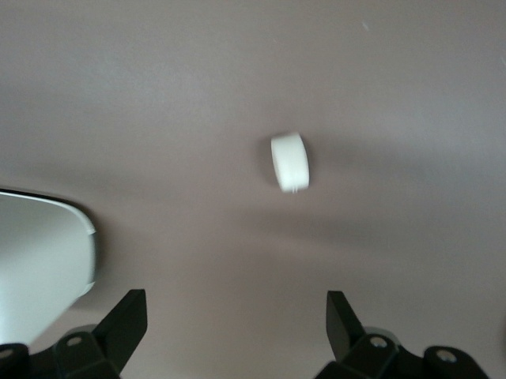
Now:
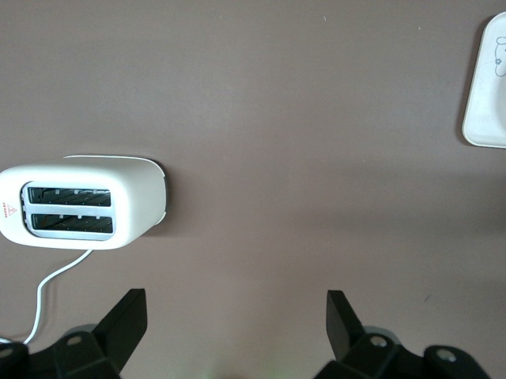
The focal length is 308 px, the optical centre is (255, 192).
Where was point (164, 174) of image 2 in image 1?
[93, 229]
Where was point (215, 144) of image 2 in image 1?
[176, 193]
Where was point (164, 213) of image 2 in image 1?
[90, 284]
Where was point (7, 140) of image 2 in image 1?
out of view
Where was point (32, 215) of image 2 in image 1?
out of view
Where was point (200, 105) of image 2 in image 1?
[158, 132]
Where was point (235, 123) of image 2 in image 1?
[209, 167]
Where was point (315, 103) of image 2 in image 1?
[333, 152]
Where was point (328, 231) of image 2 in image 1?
[325, 330]
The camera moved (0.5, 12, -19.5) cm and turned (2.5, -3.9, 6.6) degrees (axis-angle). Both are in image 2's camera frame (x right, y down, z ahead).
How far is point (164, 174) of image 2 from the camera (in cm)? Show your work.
Match in image 1: (93, 229)
Lens distortion: small
Without the rotation = (93, 229) rotated by (-2.5, 3.9, -6.6) degrees = (124, 258)
Shift in y = 258 - 174 = 84 px
Pixels from centre = 258 - 192 = 66 px
Depth = (focal length * move down - pixels from centre * move ahead) / shift = (308 * 12 - 66 * (-19.5)) / 84 = (3696 - (-1287)) / 84 = 4983 / 84 = 59.3 cm
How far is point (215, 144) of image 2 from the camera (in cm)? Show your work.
Match in image 1: (176, 193)
Lens distortion: small
Without the rotation = (176, 193) rotated by (-2.5, 3.9, -6.6) degrees = (199, 214)
Shift in y = 214 - 144 = 70 px
Pixels from centre = 214 - 192 = 22 px
Depth = (focal length * move down - pixels from centre * move ahead) / shift = (308 * 12 - 22 * (-19.5)) / 70 = (3696 - (-429)) / 70 = 4125 / 70 = 58.9 cm
